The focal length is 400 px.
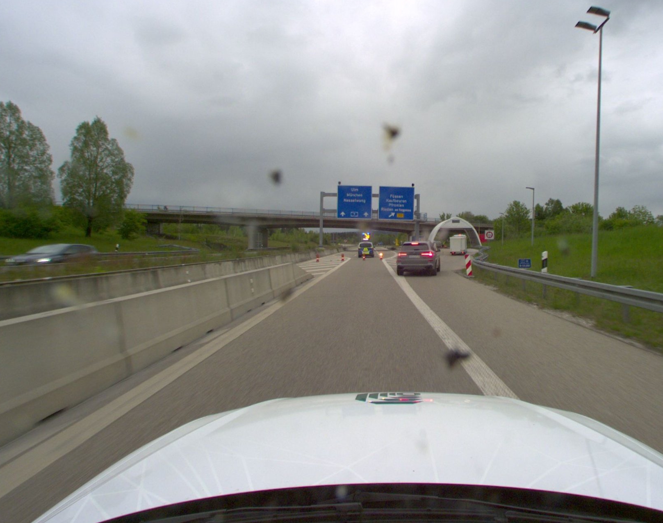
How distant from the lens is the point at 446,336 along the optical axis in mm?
6435

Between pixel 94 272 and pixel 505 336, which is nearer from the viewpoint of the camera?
pixel 505 336

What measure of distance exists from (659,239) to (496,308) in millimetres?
17936

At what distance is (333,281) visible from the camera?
17214 millimetres

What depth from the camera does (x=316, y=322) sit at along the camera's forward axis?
802 centimetres

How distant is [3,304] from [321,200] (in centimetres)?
5456

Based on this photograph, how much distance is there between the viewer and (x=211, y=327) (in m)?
7.54

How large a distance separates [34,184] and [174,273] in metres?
39.9

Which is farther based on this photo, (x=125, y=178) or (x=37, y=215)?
(x=125, y=178)

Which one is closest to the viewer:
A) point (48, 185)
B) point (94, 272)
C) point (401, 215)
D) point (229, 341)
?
point (229, 341)

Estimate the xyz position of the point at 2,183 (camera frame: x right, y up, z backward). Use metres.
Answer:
(-31.20, 7.59, -42.74)

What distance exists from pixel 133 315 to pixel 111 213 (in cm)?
5443

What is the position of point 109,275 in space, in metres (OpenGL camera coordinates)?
(-5.84, -0.33, -11.67)

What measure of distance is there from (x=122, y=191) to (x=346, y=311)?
51770mm

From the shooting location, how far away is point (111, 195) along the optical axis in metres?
51.9

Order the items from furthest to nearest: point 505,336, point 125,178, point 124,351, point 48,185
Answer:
point 125,178
point 48,185
point 505,336
point 124,351

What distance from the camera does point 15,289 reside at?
851 cm

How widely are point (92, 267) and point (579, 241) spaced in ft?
103

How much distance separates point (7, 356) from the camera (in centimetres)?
364

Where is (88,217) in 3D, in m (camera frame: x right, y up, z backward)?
(-28.74, 5.39, -52.36)

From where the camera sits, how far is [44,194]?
46.6 metres

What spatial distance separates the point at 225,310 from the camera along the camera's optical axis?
8.32 meters

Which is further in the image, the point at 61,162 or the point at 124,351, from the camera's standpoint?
the point at 61,162
